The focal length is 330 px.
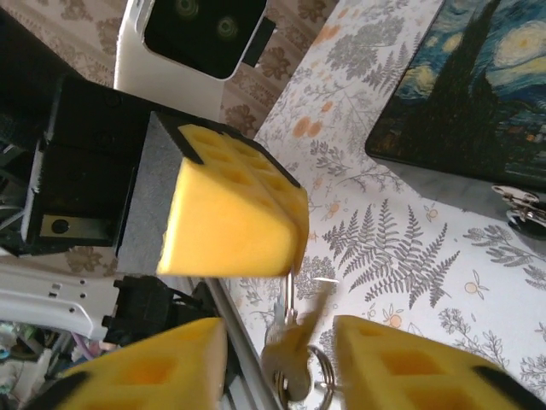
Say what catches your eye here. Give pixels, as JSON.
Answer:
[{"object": "ring", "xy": [320, 369]}]

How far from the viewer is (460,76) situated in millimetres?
227

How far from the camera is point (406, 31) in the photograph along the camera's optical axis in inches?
17.14

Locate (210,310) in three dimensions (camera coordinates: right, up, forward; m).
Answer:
(-0.097, -0.157, 0.496)

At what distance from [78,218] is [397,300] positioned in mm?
253

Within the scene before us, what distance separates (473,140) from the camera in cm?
19.9

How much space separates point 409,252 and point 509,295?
0.085m

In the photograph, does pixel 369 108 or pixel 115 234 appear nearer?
pixel 115 234

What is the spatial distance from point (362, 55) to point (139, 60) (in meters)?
0.439

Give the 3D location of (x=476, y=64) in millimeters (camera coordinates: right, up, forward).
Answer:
(135, 94, 221)

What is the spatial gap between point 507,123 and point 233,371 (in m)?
0.384

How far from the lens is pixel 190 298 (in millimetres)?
494

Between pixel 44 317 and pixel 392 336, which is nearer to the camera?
pixel 392 336

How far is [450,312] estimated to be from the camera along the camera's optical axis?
251 mm

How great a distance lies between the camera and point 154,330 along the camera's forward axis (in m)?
0.410

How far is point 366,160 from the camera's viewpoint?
15.42 inches

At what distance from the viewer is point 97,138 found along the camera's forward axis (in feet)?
0.400

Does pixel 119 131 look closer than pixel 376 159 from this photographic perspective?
Yes
